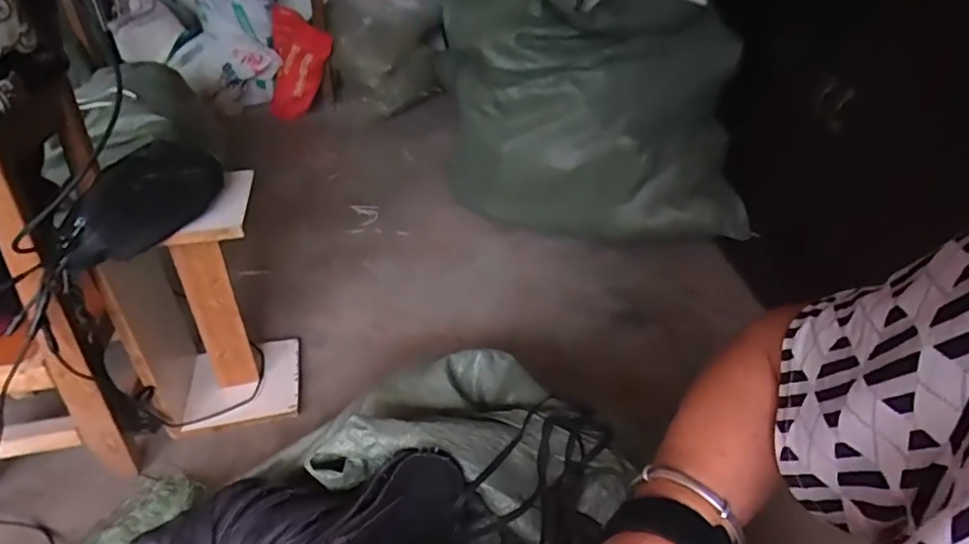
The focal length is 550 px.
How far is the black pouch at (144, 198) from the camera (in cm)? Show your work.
Opposite edges: (65, 261), (221, 166)
Physical size ≈ 26.5 cm
Size in the image = √((221 - 65)² + (261 - 166)²) = 183 px
Depth = focal length × physical size / size in the image = 550 × 26.5 / 183 = 79.6 cm
